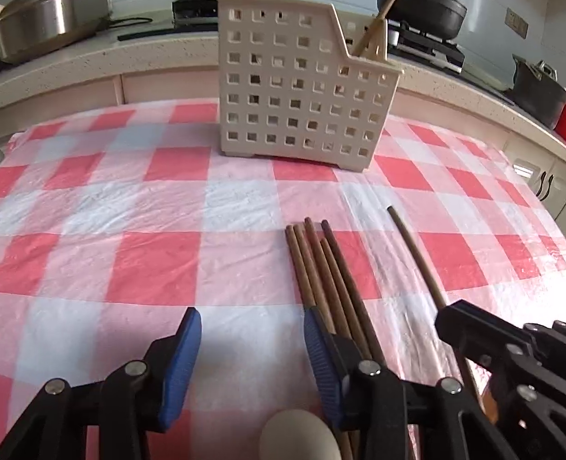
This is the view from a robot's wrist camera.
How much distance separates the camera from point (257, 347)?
It's roughly 137 mm from the lens.
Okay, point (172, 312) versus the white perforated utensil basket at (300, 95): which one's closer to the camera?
That's point (172, 312).
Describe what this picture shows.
A robot gripper with blue-tipped fingers is over a table with a red and white checkered cloth, where several thin brown sticks lie in front of a pale perforated basket, with a kitchen counter and pots behind.
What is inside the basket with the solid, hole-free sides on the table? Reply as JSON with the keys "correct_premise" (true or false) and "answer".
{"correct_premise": false, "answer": "The basket's sides are not solid; they are covered in small holes. A wooden handle or stick can be seen poking out of the top."}
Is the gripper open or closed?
The gripper is open.
